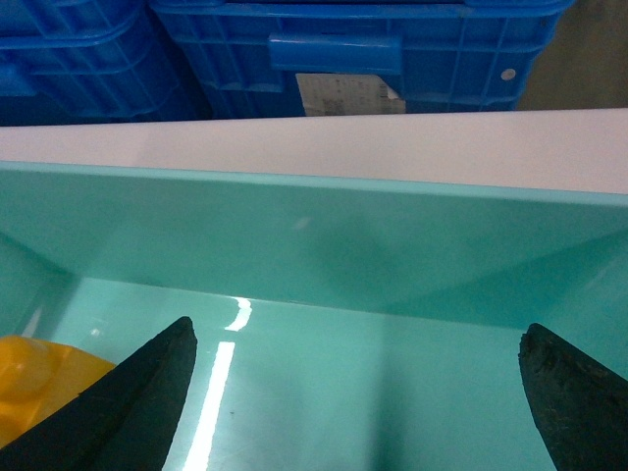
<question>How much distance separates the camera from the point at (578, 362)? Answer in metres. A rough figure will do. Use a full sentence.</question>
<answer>In camera coordinates, the point at (578, 362) has a depth of 0.09 meters.</answer>
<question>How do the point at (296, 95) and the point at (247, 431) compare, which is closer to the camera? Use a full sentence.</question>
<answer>Of the point at (296, 95) and the point at (247, 431), the one in front from the camera's view is the point at (247, 431).</answer>
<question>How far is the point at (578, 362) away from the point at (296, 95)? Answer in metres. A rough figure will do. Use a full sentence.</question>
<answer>The vector from the point at (578, 362) to the point at (296, 95) has a length of 0.34 meters.</answer>
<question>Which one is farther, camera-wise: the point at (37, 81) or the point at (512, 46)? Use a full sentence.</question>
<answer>In terms of distance to the camera, between the point at (37, 81) and the point at (512, 46) the larger belongs to the point at (37, 81).</answer>
